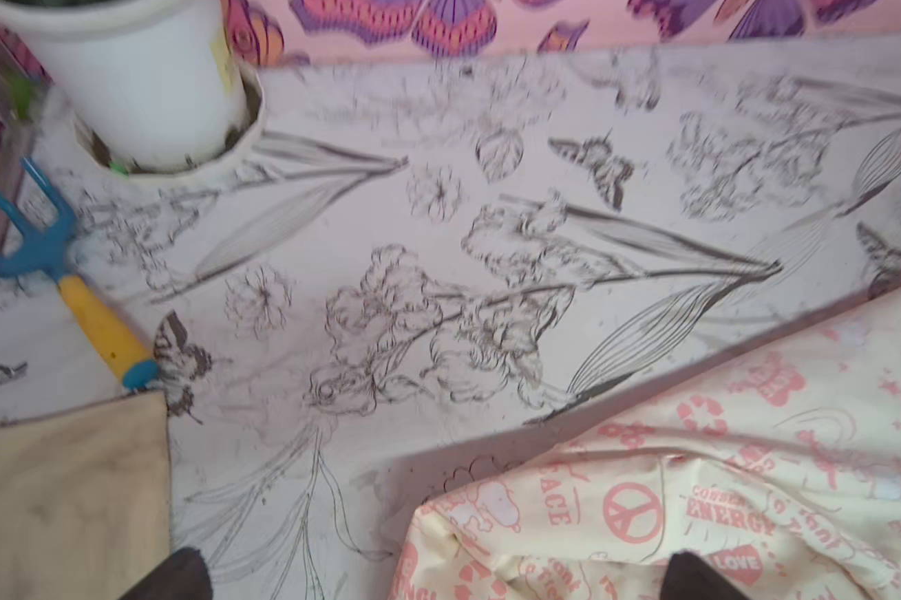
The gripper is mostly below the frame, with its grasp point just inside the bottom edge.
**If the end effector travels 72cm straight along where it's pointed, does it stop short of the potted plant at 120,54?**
Nope

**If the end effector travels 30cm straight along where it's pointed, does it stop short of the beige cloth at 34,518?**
Nope

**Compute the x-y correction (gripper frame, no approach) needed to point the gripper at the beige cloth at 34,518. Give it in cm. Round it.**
Left by 25cm and down by 15cm

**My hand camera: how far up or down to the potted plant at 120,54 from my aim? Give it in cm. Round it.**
Up by 9cm

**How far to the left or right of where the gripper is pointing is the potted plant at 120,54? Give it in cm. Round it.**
Left by 21cm

